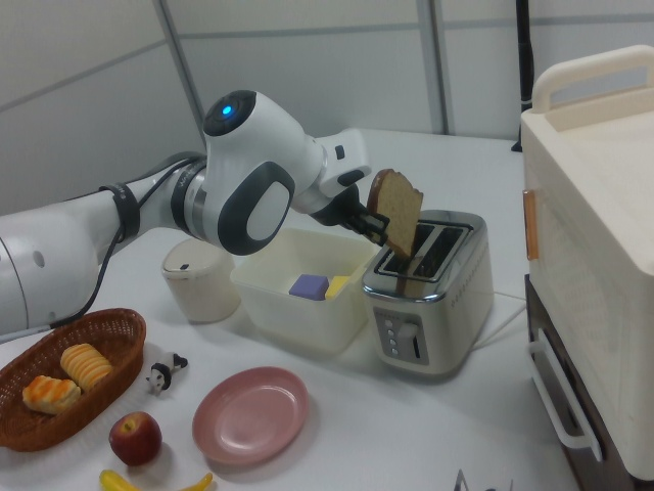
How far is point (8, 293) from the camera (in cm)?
51.6
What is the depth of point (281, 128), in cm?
69.5
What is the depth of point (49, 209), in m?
0.594
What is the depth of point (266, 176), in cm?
68.9
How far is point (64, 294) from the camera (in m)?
0.547
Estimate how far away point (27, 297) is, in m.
0.527
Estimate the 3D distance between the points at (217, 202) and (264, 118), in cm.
10.5
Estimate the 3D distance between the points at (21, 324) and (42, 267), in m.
0.054
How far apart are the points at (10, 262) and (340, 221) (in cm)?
42.8
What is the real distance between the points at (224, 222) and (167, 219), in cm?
11.0
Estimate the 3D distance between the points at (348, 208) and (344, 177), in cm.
7.1
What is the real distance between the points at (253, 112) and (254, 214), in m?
0.111
